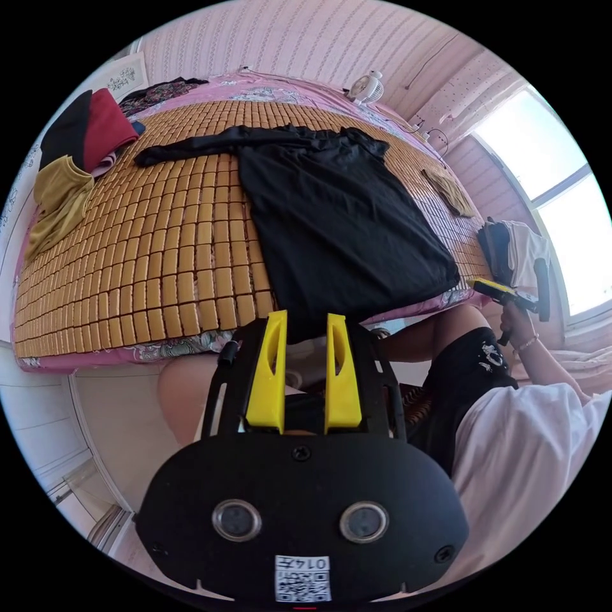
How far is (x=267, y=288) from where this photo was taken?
8.43 inches

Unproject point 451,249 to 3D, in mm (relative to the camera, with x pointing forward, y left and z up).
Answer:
(389, -401, 175)

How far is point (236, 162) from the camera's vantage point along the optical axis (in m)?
0.242

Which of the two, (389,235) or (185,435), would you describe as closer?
(185,435)

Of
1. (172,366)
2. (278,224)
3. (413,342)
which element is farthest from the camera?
(413,342)

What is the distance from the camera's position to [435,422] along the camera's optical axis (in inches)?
9.19

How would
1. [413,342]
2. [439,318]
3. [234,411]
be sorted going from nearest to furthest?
[234,411] < [439,318] < [413,342]

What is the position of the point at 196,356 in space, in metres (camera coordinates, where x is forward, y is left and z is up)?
(0.202, 0.145, -0.058)

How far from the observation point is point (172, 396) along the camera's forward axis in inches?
6.39

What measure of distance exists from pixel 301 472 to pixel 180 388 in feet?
0.653

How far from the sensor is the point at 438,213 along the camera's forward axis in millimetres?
423

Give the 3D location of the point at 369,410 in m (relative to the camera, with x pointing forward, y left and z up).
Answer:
(0.062, -0.024, -0.039)

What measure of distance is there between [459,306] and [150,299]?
0.640 metres

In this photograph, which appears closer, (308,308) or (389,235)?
(308,308)

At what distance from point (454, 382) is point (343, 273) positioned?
299mm

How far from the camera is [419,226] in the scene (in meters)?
0.334

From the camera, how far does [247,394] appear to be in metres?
0.067

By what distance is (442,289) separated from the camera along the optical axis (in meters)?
0.322

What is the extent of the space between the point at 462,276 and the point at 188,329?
0.614 m

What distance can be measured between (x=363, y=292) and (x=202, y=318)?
21.7 centimetres

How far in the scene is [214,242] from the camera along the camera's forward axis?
205 mm

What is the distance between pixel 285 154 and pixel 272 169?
2.38 inches

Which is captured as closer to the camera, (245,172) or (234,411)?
(234,411)
